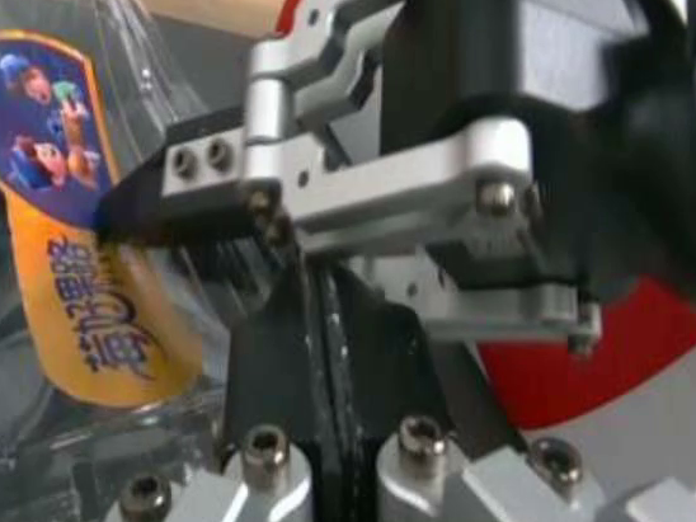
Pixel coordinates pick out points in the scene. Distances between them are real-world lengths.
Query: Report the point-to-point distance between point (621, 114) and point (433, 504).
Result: 67 mm
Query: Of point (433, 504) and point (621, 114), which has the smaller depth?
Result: point (433, 504)
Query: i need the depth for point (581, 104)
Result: 115 mm
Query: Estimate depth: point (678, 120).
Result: 122 mm
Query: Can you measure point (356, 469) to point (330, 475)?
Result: 5 mm
